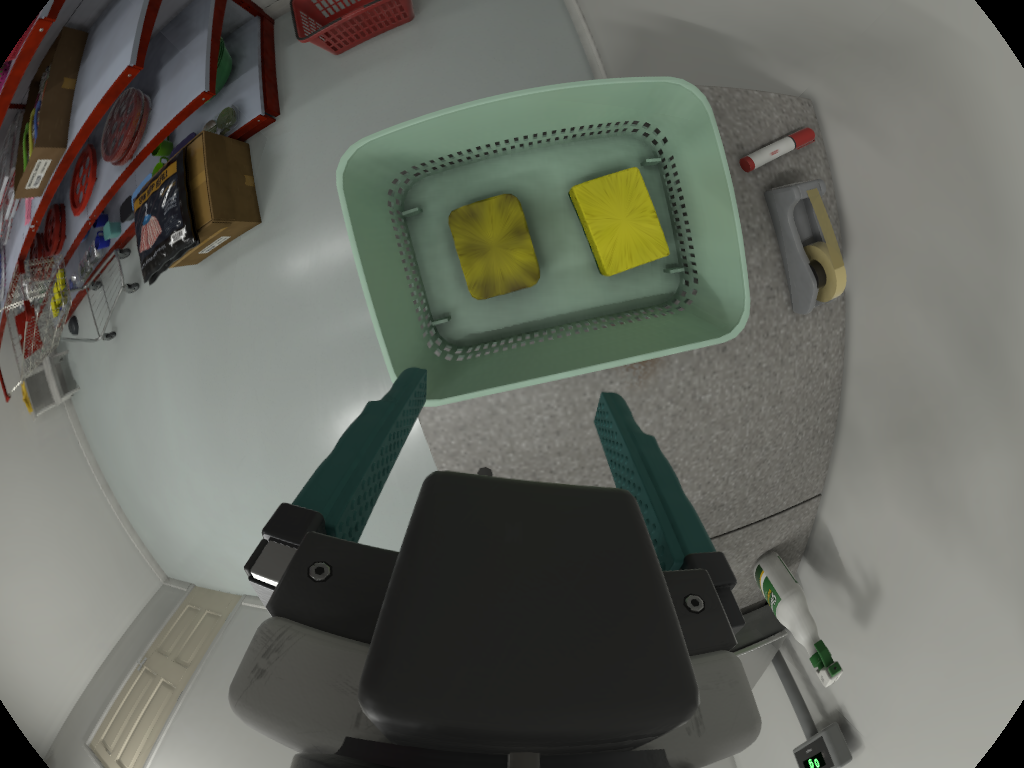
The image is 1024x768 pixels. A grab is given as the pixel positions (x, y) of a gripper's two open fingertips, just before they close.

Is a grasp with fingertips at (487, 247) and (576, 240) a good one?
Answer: No

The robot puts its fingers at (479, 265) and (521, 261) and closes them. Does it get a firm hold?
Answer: No

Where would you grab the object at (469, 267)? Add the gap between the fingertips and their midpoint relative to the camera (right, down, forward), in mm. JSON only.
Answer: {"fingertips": [[457, 274], [544, 250]], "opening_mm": 86, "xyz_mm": [-11, -116, 331]}

